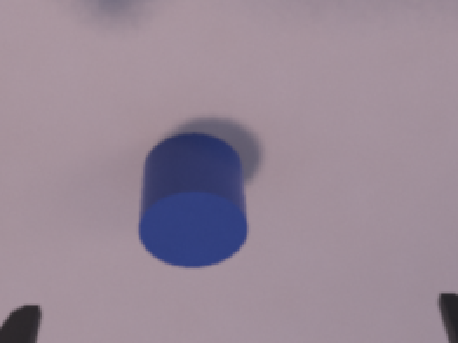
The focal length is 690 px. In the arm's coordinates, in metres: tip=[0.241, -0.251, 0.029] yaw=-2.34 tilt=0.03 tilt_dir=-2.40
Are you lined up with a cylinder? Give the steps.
Cylinder: at (192, 201)
Going straight down, the gripper lands at: (221, 78)
Error right in the image ≈ -0.010 m
Error up in the image ≈ -0.025 m
Image right, in the arm's axes = (cos(yaw), sin(yaw)) = (cos(-2.34), sin(-2.34)) = (-0.696, -0.718)
Image up, in the arm's axes = (-sin(yaw), cos(yaw)) = (0.718, -0.696)
Move = error right × image right + error up × image up = -0.010 × (-0.696, -0.718) + (-0.025) × (0.718, -0.696) = (-0.011, 0.025) m
Goal = tip + move = (0.241, -0.251) + (-0.011, 0.025) = (0.230, -0.226) m
Length of the move = √((-0.011)² + 0.025²) = 0.027 m
Lined up (within 0.02 m)? 0.027 ≥ 0.02, so no
